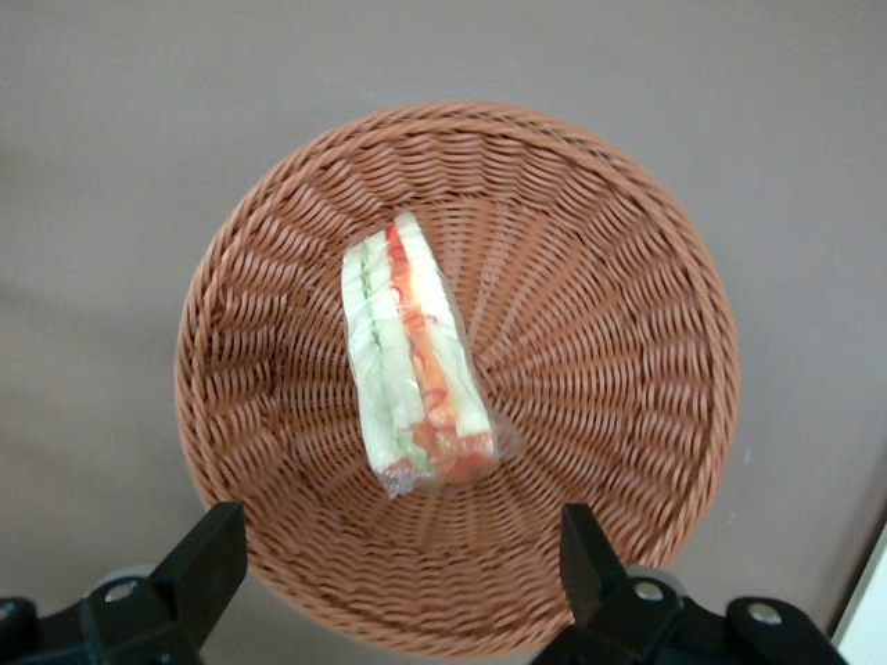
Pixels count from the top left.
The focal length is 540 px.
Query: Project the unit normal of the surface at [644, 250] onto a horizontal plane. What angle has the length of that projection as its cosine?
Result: 27 deg.
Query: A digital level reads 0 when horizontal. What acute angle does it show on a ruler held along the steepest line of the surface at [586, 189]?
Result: 62 deg.
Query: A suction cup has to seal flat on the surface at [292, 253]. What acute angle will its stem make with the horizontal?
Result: 34 deg.
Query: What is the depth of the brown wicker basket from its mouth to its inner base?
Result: 4.5 centimeters.
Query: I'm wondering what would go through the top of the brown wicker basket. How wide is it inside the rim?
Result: 27.2 centimeters.
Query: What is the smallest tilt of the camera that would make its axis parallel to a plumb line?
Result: 6 deg.
